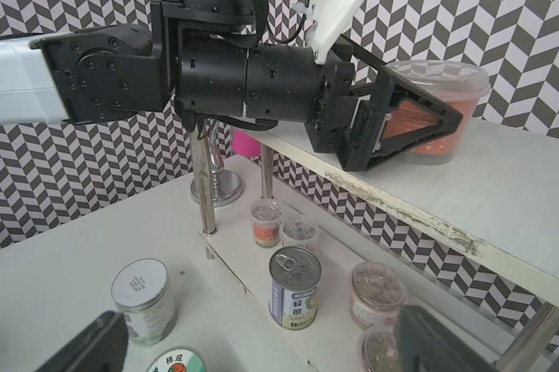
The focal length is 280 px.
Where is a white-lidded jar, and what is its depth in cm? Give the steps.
Pixel: (378, 294)
Edges: (350, 295), (406, 295)
Size in the image = 406 − 350 = 56 px
Physical size ≈ 7.6 cm
Depth = focal length × physical size / size in the image = 280 × 7.6 / 56 = 38.0 cm
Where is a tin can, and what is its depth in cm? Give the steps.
Pixel: (294, 266)
Edges: (272, 288), (317, 288)
Size in the image = 317 − 272 = 45 px
Physical size ≈ 6.1 cm
Depth = focal length × physical size / size in the image = 280 × 6.1 / 45 = 38.0 cm
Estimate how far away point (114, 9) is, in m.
0.651
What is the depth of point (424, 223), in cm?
18.7
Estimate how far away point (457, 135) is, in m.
0.226
